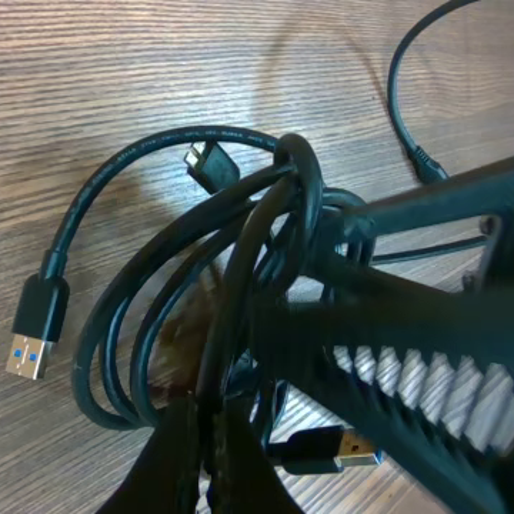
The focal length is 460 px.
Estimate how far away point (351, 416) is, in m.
0.11
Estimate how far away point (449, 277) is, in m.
0.37
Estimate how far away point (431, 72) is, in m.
0.33
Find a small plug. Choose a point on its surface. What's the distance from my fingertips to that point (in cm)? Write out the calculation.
Where the fingertips would meet: at (203, 422), depth ≈ 9.5 cm
Small plug: at (46, 291), depth ≈ 15.5 cm
Ahead = object depth - fingertip depth = 15.5 - 9.5 = 6.0 cm
Right of the fingertips ≈ -5.3 cm
Down from the fingertips ≈ -2.2 cm
Distance = sqrt(ahead^2 + right^2 + down^2) = sqrt(6.0^2 + (-5.3)^2 + (-2.2)^2) = 8.3 cm
